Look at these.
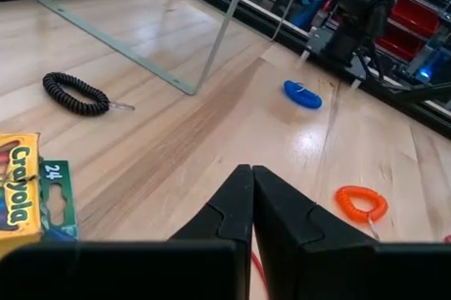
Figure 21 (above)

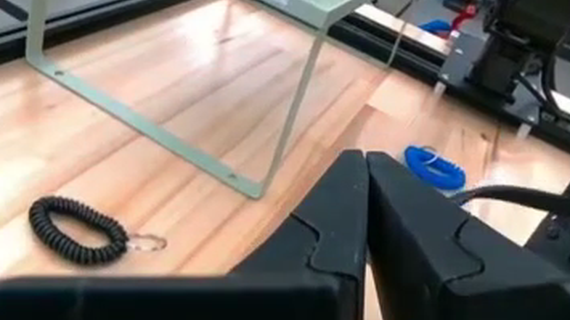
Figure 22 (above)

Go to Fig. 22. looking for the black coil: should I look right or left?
left

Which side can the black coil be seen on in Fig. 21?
left

